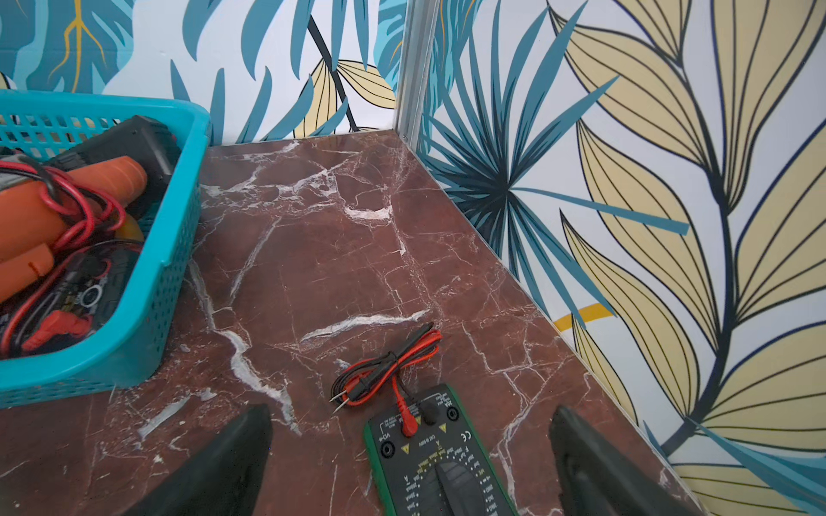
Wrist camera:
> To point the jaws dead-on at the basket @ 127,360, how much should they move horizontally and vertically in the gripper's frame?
184 mm left, 55 mm down
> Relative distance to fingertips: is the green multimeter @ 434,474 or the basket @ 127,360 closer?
green multimeter
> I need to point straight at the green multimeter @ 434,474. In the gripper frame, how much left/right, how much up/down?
19 mm right, 130 mm down
